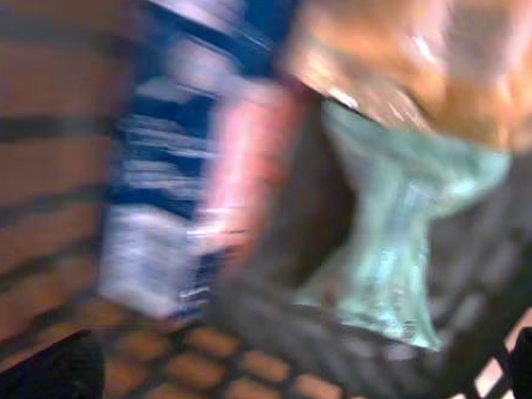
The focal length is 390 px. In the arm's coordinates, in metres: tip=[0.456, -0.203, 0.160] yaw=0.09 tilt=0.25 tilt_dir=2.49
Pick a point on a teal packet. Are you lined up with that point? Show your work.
Teal packet: at (399, 237)
Going straight down, the gripper lands at: (356, 231)
Error right in the picture ≈ 0.020 m
Error up in the picture ≈ -0.002 m
Picture right, in the arm's axes = (cos(yaw), sin(yaw)) = (cos(0.09), sin(0.09)) = (0.996, 0.090)
Picture up, in the arm's axes = (-sin(yaw), cos(yaw)) = (-0.090, 0.996)
Move = error right × picture right + error up × picture up = 0.020 × (0.996, 0.090) + (-0.002) × (-0.090, 0.996) = (0.020, 0.000) m
New position = tip + move = (0.456, -0.203) + (0.020, 0.000) = (0.476, -0.203) m
Distance to move = √(0.020² + 0.000²) = 0.02000 m
Lined up (within 0.02 m)? 0.02000 ≥ 0.02, so no
